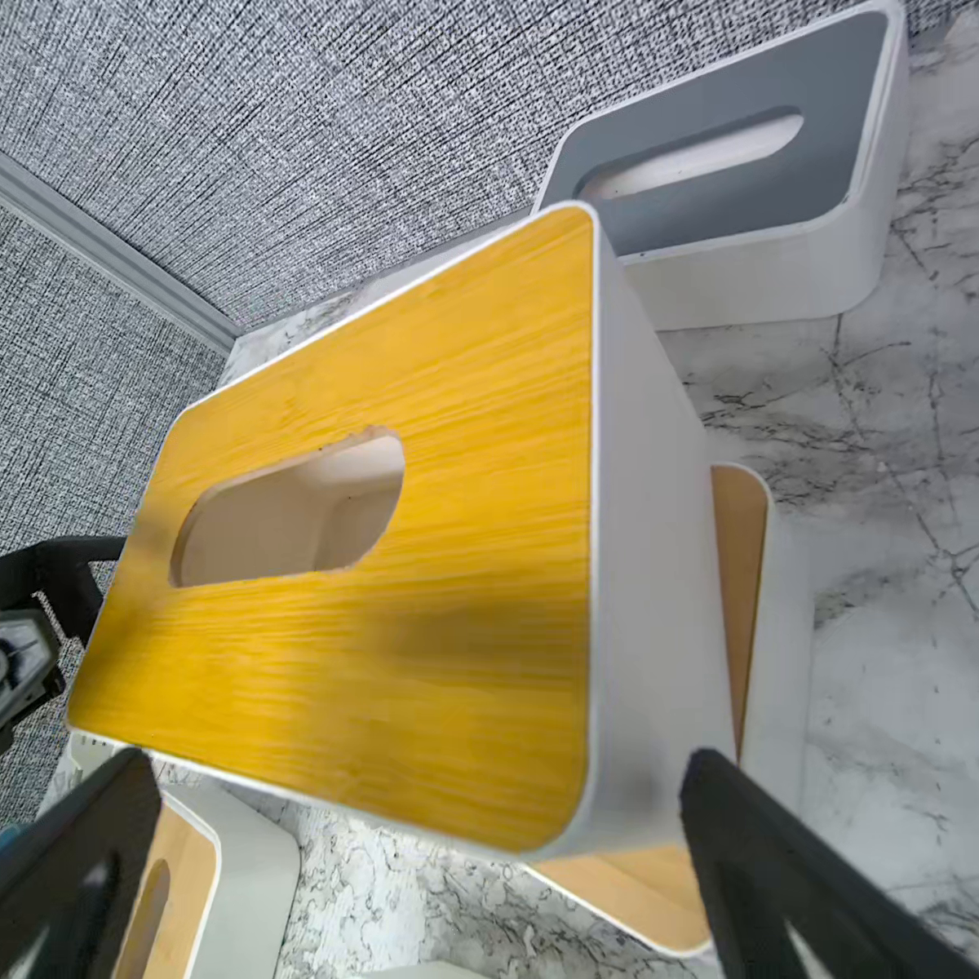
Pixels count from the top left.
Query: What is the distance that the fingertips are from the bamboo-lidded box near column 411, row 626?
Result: Distance is 0.026 m.
